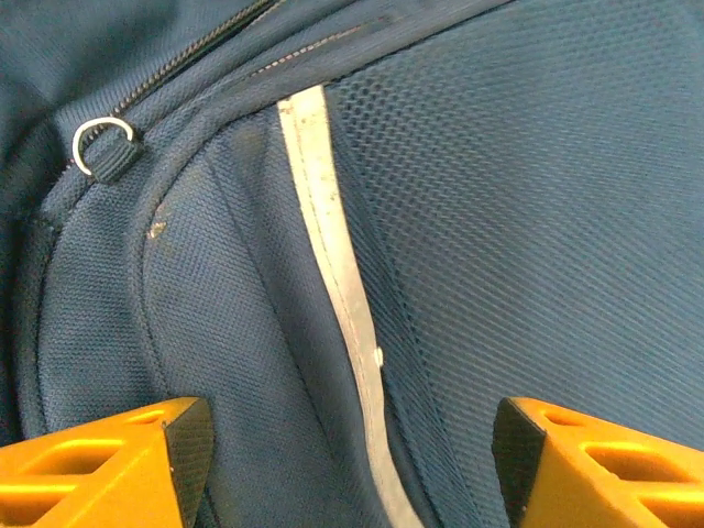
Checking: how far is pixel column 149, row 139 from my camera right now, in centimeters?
8.7 cm
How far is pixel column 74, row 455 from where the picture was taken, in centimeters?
7.1 cm
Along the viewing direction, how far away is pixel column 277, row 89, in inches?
3.4 in
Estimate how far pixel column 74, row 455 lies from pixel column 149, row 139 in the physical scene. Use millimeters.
59 mm
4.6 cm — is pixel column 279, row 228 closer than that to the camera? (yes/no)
No
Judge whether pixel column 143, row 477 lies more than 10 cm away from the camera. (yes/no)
No
